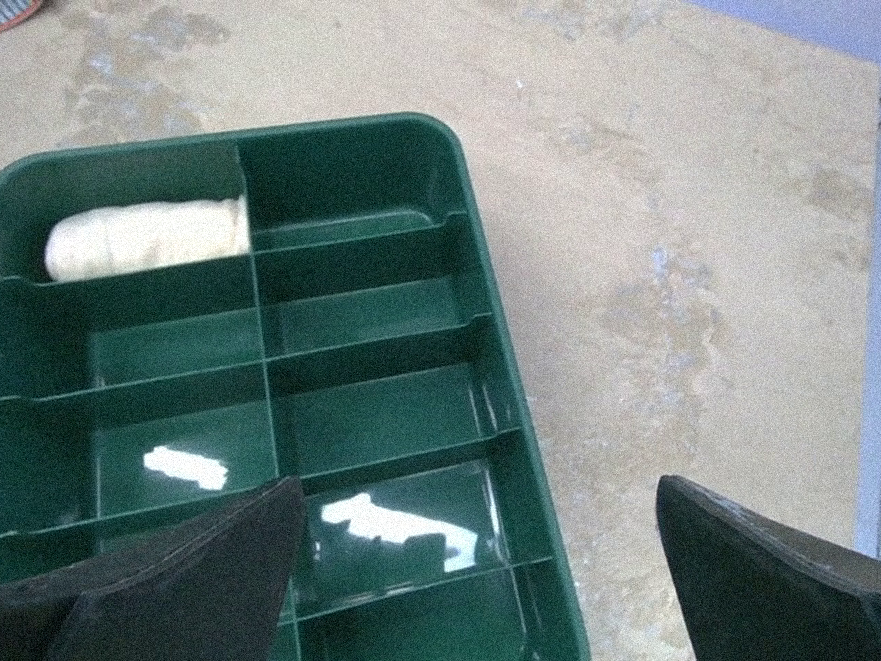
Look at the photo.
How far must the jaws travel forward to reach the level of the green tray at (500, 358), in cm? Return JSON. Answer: {"answer_cm": 13.0}
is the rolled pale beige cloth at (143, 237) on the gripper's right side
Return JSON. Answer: {"answer": false}
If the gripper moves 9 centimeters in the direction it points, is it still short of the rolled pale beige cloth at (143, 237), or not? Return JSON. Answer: {"answer": true}
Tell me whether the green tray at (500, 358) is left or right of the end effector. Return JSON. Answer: {"answer": "right"}
